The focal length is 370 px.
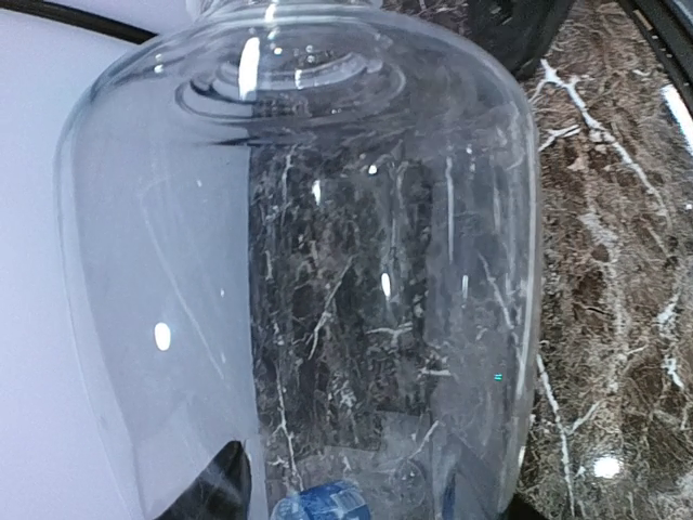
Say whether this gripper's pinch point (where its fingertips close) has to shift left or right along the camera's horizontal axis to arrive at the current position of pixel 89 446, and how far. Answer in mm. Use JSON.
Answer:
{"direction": "left", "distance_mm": 389}

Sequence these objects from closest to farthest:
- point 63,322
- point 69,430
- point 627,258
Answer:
point 627,258, point 69,430, point 63,322

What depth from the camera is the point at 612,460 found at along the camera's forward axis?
22.3 cm

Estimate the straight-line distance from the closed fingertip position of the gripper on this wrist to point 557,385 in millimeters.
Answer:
273

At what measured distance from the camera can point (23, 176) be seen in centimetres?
46.8

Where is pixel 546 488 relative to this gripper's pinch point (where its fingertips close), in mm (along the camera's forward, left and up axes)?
(168, -190, -155)

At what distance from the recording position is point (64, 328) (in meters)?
0.470

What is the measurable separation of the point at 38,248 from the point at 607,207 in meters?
0.753

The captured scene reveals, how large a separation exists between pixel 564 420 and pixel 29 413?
68.1 centimetres

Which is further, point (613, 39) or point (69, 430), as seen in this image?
point (69, 430)

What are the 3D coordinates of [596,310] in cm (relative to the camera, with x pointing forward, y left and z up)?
(26.2, -22.0, -4.2)

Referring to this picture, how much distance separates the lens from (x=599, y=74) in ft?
0.871

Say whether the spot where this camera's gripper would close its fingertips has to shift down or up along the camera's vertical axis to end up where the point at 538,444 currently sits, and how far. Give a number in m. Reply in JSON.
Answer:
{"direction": "down", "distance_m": 0.114}

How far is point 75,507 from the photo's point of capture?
15.11 inches

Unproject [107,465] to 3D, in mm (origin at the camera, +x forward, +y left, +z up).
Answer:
(447, 363, -322)

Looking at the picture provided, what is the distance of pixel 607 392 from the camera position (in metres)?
0.241

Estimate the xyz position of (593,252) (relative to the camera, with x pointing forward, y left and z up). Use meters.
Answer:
(0.269, -0.222, 0.007)

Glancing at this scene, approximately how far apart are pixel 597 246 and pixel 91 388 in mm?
663

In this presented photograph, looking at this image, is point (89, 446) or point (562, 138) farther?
point (89, 446)

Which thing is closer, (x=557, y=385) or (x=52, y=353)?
(x=557, y=385)

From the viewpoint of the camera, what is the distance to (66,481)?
0.391 meters

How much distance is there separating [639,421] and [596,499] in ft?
0.265

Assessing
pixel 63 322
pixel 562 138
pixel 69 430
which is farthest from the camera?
pixel 63 322

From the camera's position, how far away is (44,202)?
49.1 cm

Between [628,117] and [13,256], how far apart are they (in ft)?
2.666

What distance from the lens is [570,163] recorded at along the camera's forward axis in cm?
29.1

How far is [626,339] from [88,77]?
3.103 ft
